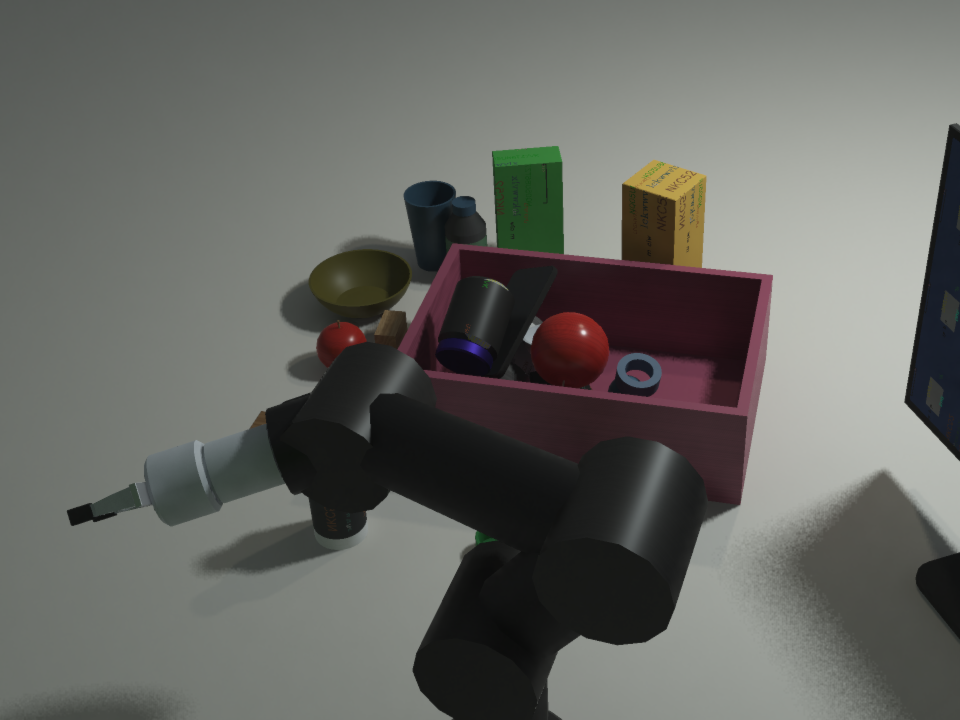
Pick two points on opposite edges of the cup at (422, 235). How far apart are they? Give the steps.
True size ≈ 11.1 cm
Opposite edges: (418, 265), (431, 181)
Size in the image = √((431 − 418)² + (265 − 181)²) = 85 px
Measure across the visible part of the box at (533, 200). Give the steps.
True size ≈ 8.5 cm
Opposite edges: (495, 203), (562, 199)
Size in the image = √((562 − 495)² + (203 − 199)²) = 67 px
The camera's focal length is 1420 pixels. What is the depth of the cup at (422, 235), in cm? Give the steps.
Depth = focal length × true size / size in the image = 1420 × 11.1 / 85 = 185.4 cm
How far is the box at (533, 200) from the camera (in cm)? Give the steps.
Depth = focal length × true size / size in the image = 1420 × 8.5 / 67 = 180.1 cm
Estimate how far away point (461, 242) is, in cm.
179.5
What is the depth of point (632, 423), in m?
1.456
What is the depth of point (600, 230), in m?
1.934
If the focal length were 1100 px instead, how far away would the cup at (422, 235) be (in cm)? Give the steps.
Depth = focal length × true size / size in the image = 1100 × 11.1 / 85 = 143.6 cm
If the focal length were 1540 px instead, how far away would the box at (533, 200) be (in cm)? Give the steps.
Depth = focal length × true size / size in the image = 1540 × 8.5 / 67 = 195.4 cm
